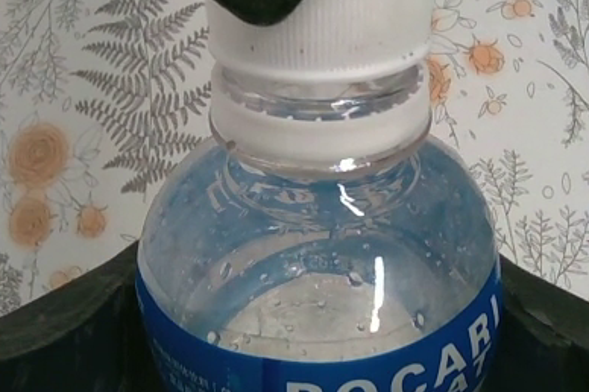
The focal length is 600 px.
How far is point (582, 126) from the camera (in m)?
0.33
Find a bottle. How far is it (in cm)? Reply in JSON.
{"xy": [319, 262], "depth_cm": 8.2}
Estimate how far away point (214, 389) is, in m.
0.08
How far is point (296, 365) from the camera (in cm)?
7.8
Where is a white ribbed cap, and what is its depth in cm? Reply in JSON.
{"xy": [359, 26], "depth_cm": 6.6}
